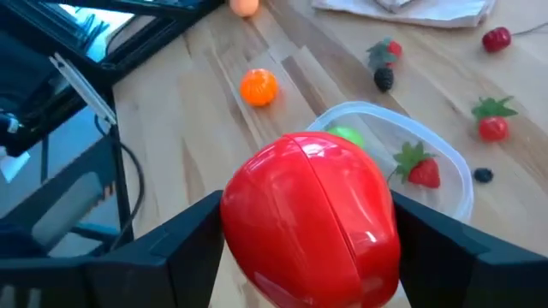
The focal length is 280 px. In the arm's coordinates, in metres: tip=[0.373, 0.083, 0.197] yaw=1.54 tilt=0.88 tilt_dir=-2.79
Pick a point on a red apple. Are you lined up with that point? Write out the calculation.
Red apple: at (312, 218)
Where the gripper would land, going straight down: (307, 202)
Offset right in the picture ≈ 0.011 m
Offset up in the picture ≈ -0.014 m
Picture right, in the arm's axes = (cos(yaw), sin(yaw)) = (cos(1.54), sin(1.54)) = (0.031, 1.000)
Picture up, in the arm's axes = (-sin(yaw), cos(yaw)) = (-1.000, 0.031)
Move = offset right × picture right + offset up × picture up = 0.011 × (0.031, 1.000) + (-0.014) × (-1.000, 0.031) = (0.014, 0.011) m
Target = tip + move = (0.373, 0.083) + (0.014, 0.011) = (0.387, 0.094) m
Length of the move = √(0.014² + 0.011²) = 0.018 m
Lined up (within 0.02 m)? 0.018 < 0.02, so yes
